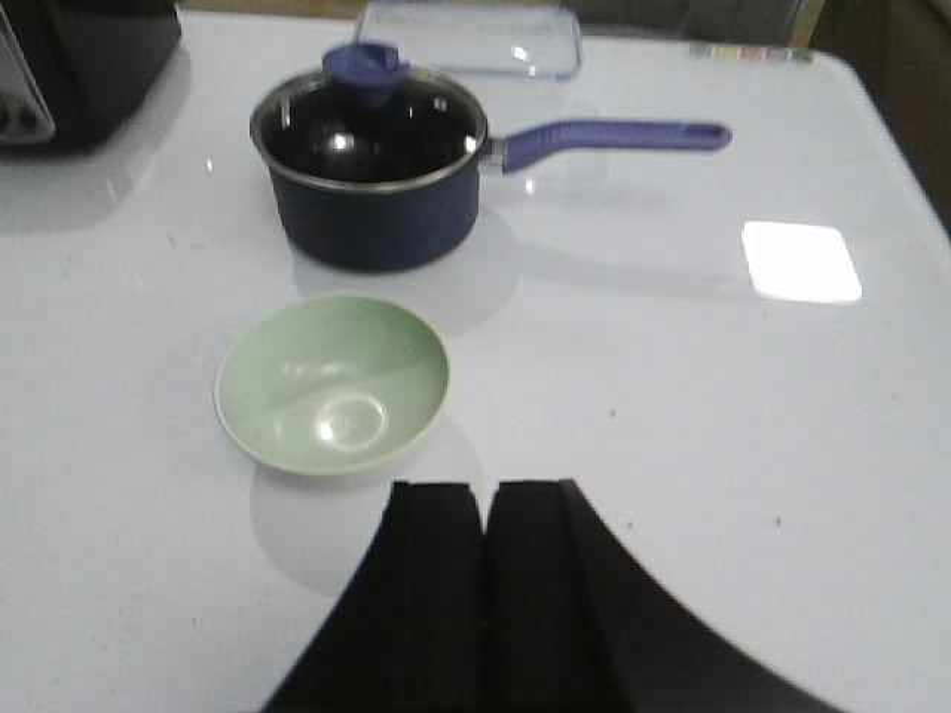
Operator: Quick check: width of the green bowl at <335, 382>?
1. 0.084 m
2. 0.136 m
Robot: 2
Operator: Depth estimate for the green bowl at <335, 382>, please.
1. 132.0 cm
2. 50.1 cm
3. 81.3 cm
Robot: 2
